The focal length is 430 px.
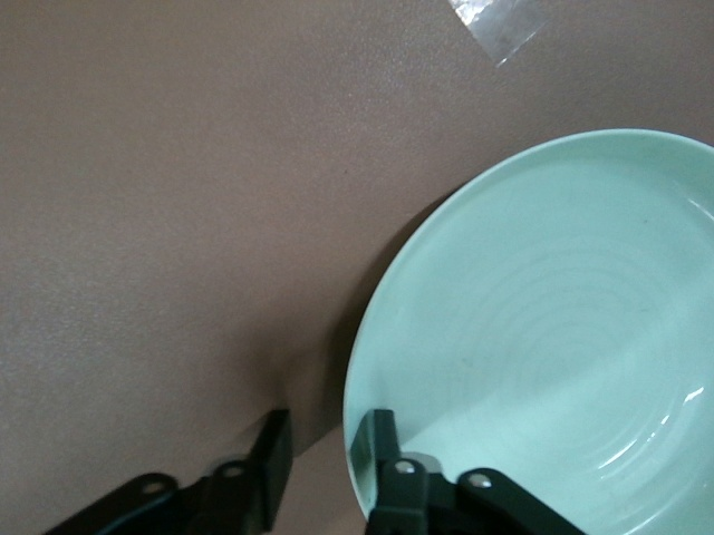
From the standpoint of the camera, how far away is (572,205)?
149 mm

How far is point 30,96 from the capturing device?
12.3cm

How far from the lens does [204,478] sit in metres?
0.12

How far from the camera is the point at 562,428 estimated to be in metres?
0.17

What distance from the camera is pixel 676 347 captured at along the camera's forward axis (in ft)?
0.55

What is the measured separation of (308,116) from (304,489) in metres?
0.13

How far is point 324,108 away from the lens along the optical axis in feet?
0.45

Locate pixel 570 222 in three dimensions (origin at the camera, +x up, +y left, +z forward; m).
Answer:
(0.017, -0.073, 0.150)

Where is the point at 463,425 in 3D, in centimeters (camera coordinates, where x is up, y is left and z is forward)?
(-5.6, -3.8, 15.8)

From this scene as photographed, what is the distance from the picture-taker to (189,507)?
0.11 m

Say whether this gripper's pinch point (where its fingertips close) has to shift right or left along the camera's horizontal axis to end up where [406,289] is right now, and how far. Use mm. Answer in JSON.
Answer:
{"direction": "right", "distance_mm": 26}

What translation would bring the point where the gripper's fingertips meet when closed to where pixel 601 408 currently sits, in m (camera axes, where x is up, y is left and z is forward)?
(0.009, -0.104, 0.003)

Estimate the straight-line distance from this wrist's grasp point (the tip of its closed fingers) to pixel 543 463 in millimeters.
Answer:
82

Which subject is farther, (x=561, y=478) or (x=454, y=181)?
(x=561, y=478)

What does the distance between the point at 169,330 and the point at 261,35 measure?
96 millimetres

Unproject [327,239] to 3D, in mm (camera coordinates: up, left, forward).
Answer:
(11, 11, 142)

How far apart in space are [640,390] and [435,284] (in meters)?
0.10

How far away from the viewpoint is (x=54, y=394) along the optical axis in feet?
0.45

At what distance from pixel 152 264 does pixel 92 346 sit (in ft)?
0.11

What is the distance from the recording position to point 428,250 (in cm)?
14.4

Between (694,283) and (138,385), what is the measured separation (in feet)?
0.67

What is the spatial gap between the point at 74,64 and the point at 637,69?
18.1cm

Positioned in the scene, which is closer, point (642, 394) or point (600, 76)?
point (600, 76)

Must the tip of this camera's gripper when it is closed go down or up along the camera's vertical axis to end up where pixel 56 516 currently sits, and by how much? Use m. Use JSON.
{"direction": "down", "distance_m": 0.019}
